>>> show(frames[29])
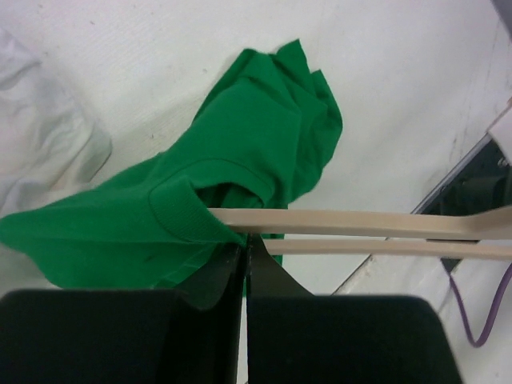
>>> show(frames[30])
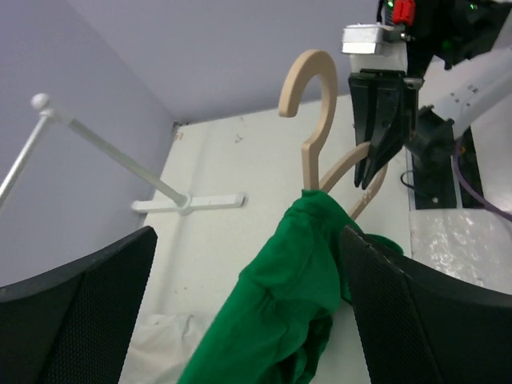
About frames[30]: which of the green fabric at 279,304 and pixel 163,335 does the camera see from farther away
Pixel 163,335.
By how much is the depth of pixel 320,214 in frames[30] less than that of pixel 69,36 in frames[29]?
74 mm.
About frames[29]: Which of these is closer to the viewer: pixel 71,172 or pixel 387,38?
Pixel 71,172.
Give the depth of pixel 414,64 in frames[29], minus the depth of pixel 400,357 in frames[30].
371 mm.
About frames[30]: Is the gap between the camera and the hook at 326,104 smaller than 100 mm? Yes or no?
No.
